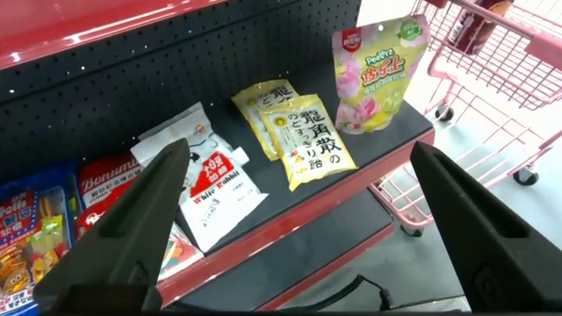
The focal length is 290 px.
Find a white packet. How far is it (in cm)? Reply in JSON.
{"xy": [211, 175], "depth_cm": 47.7}
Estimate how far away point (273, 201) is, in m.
0.493
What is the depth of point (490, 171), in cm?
104.6
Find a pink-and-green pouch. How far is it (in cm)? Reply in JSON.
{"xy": [378, 75], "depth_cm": 49.1}
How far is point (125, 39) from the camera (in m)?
0.433
